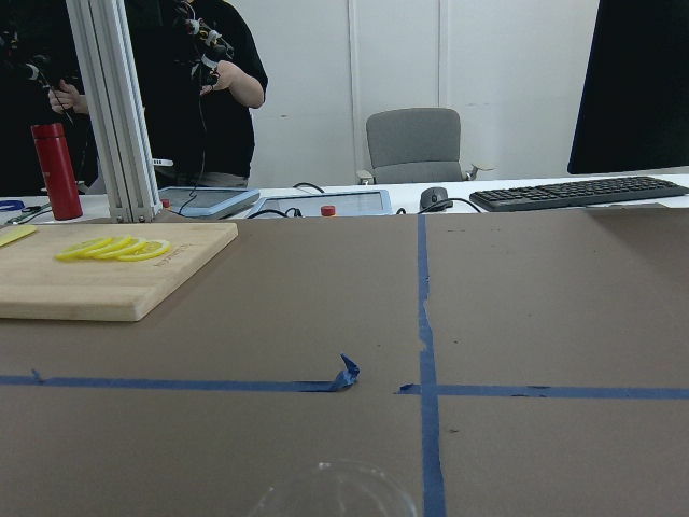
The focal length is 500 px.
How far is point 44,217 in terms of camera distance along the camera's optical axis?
49.08 inches

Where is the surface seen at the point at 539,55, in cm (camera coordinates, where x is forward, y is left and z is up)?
(232.8, -90.8, 94.3)

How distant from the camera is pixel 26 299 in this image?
434 millimetres

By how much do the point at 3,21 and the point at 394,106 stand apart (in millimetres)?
1648

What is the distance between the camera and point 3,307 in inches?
17.11

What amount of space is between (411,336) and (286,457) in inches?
5.62

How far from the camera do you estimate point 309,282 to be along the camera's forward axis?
0.48 meters

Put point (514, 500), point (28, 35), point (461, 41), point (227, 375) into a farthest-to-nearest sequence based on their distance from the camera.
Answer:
point (461, 41) → point (28, 35) → point (227, 375) → point (514, 500)

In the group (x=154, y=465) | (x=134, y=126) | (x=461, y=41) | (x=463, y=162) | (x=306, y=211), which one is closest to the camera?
(x=154, y=465)

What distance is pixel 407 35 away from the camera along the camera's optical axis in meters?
2.34

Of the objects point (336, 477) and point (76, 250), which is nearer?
point (336, 477)

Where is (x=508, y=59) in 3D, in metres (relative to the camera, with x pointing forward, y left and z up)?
(2.344, -0.767, 0.929)

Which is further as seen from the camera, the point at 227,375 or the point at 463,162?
the point at 463,162

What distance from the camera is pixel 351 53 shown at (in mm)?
2394

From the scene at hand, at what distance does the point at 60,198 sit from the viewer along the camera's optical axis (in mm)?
1186

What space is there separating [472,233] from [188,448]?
1.377 feet

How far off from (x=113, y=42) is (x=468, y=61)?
6.747 ft

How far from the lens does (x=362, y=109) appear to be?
8.146 ft

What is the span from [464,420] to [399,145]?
212.3 centimetres

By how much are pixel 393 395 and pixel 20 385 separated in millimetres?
252

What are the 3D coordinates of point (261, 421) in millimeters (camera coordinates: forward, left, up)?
(287, 49, -95)

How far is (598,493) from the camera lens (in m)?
0.23

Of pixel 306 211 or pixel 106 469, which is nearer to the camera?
pixel 106 469
